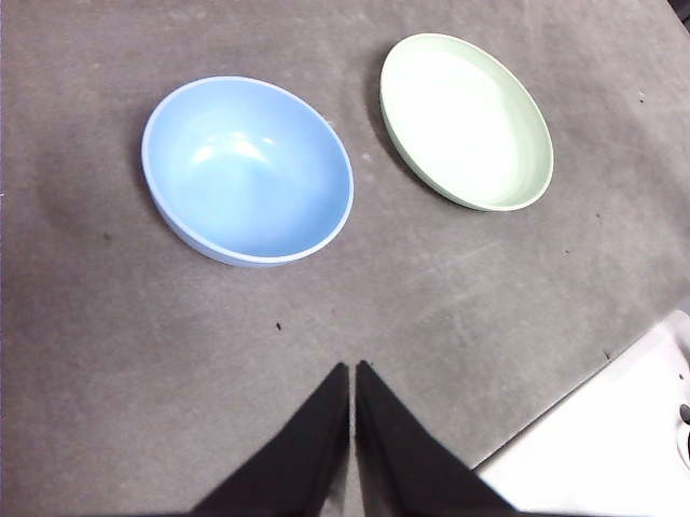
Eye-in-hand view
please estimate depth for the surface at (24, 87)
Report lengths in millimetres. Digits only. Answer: 325
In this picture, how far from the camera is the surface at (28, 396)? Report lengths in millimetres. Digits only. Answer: 263
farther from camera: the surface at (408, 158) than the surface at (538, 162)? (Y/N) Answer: N
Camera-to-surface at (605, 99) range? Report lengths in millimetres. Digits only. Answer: 652
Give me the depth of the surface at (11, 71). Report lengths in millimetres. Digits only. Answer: 325
